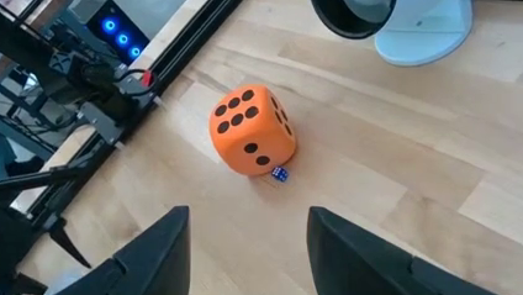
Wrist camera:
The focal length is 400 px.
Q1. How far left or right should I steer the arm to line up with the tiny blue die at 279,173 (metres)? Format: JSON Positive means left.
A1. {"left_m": -0.063}

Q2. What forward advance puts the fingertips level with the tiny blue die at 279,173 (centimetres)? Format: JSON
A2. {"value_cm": 34.5}

